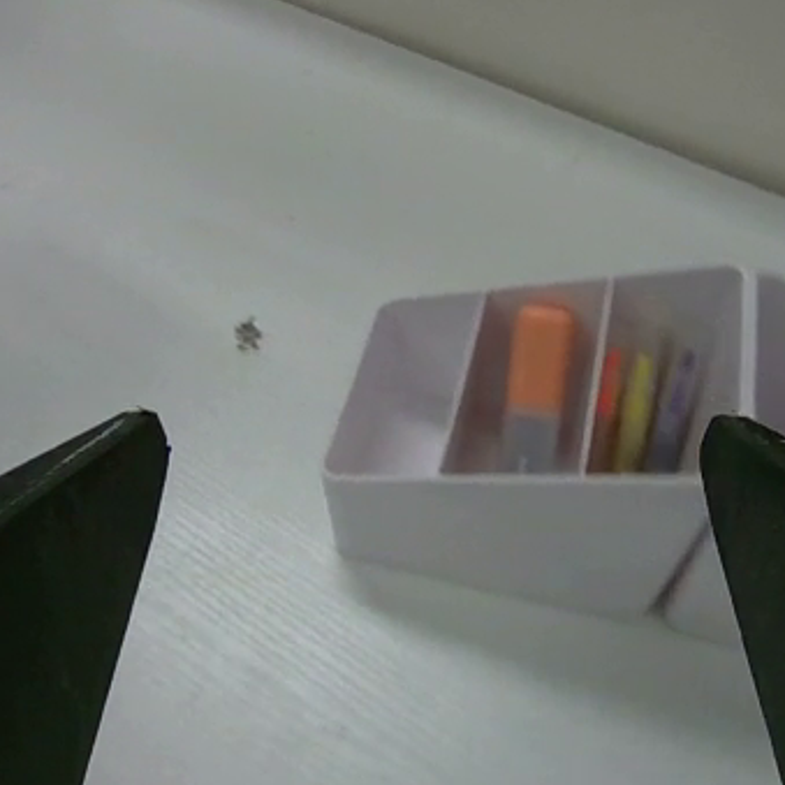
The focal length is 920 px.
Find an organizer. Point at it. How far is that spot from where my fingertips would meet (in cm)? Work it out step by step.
Where the fingertips would meet: pixel (427, 434), depth ~ 14.9 cm
Organizer: pixel (603, 543), depth ~ 33.6 cm
Forward = object depth - fingertip depth = 33.6 - 14.9 = 18.7 cm
Right of the fingertips ~ 6.5 cm
Down from the fingertips ~ 6.6 cm
Straight-line distance = sqrt(forward**2 + right**2 + down**2) = sqrt(18.7**2 + 6.5**2 + 6.6**2) = 20.9 cm
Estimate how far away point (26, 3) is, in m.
0.67
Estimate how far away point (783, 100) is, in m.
0.52
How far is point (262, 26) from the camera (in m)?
0.66
